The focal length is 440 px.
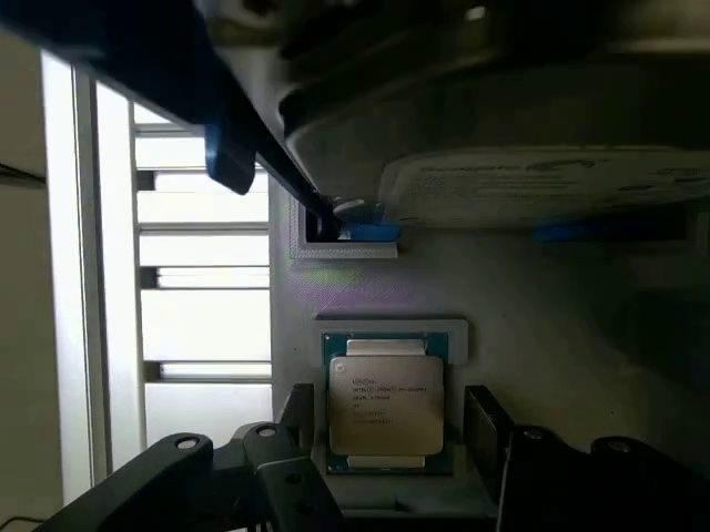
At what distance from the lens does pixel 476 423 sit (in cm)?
13.0

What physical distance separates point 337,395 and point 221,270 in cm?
6.8

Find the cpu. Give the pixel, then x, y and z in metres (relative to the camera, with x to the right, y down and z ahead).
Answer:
(386, 408), at (0.011, 0.049, 0.154)

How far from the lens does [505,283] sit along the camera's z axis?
0.547ft

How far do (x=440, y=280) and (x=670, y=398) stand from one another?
0.10m

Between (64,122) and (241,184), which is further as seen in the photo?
(64,122)

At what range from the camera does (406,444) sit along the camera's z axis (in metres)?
0.15

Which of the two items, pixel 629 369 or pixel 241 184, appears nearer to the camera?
pixel 241 184

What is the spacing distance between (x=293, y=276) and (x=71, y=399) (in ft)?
0.35

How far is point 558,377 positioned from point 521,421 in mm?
23

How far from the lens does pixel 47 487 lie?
1.05 m

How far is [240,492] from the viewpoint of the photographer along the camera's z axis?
9.5cm

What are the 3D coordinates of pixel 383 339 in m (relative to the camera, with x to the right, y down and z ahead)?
(0.010, 0.025, 0.158)

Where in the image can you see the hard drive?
(533, 188)

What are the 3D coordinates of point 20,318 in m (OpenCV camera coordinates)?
(-0.791, 0.113, 1.023)

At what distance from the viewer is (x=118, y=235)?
0.18 m

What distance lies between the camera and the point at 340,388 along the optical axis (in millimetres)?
155

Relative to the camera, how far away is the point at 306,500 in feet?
0.24

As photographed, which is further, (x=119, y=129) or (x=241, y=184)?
(x=119, y=129)
